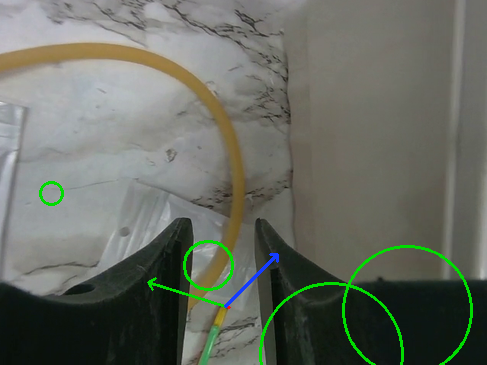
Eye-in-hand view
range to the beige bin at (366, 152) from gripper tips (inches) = 3
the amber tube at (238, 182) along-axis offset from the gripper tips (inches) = 2
